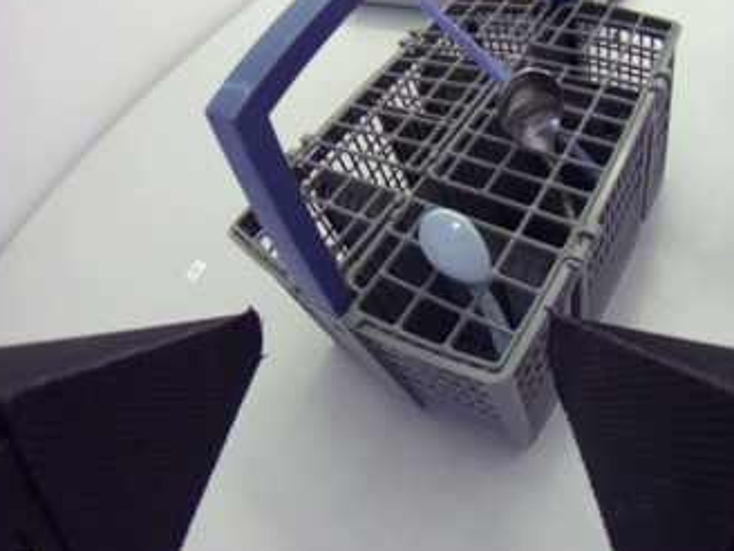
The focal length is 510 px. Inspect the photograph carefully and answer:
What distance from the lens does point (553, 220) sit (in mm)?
176

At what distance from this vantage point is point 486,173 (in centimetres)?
20.2

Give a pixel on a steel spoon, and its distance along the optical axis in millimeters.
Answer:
(533, 104), 172 millimeters

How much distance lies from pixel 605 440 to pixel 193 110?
0.603m

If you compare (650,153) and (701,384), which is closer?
(701,384)

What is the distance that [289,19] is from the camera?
0.130m

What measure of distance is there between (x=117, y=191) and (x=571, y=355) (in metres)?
0.566

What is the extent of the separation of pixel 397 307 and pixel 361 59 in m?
0.395

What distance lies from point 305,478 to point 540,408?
0.143m

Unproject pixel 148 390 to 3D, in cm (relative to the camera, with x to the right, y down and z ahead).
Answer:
(-3.2, 1.8, 6.8)

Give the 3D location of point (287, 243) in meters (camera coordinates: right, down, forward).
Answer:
(-0.025, -0.010, 0.157)

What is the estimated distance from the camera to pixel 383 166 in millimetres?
231

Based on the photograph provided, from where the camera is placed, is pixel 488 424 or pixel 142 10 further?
pixel 142 10

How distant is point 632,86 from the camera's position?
19.7 cm

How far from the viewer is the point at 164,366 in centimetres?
7.2

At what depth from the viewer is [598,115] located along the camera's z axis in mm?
198

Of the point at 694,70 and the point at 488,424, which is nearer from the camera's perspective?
the point at 488,424

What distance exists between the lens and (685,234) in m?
0.273

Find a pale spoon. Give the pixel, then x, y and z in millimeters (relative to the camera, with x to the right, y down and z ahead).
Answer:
[450,245], at (26, -9, 153)
